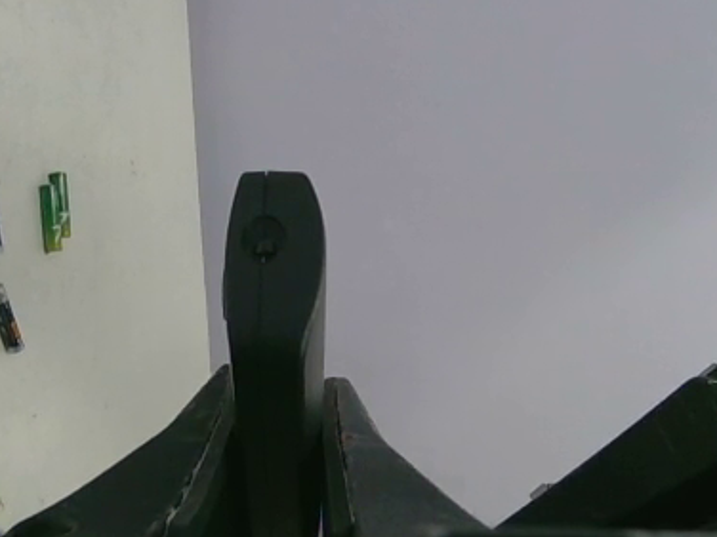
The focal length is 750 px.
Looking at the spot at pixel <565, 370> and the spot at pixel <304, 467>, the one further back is the spot at pixel <565, 370>.
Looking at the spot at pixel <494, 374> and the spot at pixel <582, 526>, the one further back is the spot at pixel <494, 374>.
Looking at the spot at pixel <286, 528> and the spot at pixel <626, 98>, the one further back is the spot at pixel <626, 98>.
